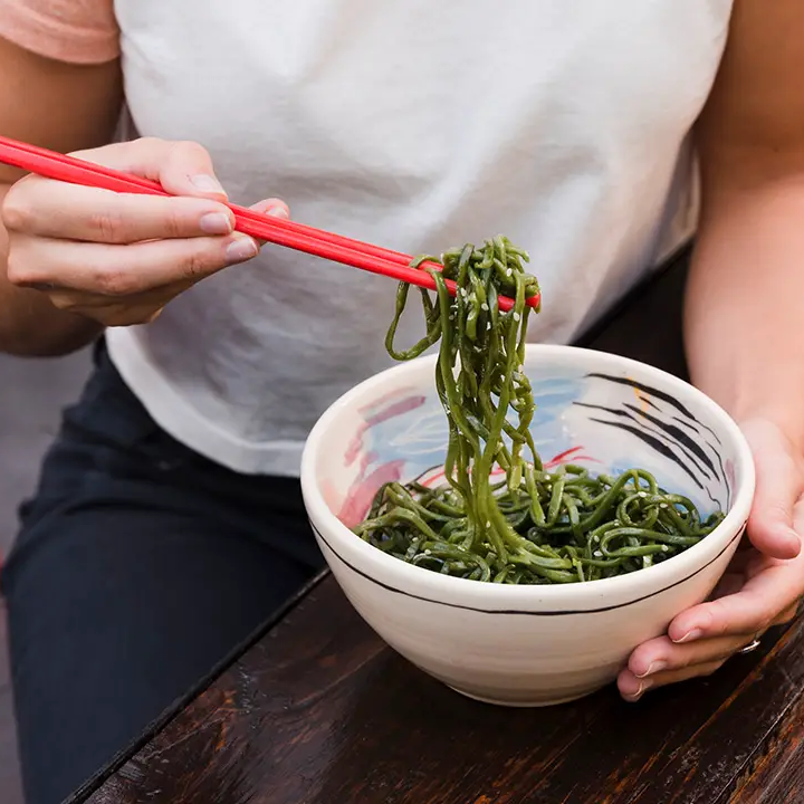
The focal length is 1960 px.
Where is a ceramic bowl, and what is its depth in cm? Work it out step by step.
Position in the image: (503, 614)
Endpoints: (323, 549), (752, 489)
Span in pixels = √((752 - 323)² + (549 - 489)²) = 433 px
Physical span ≈ 13.9 cm
Depth = focal length × physical span / span in pixels = 1960 × 13.9 / 433 = 62.9 cm
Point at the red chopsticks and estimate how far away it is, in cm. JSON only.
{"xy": [133, 182], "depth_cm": 64.3}
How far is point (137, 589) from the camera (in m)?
0.792
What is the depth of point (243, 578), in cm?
81.3
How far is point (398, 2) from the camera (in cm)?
74.4
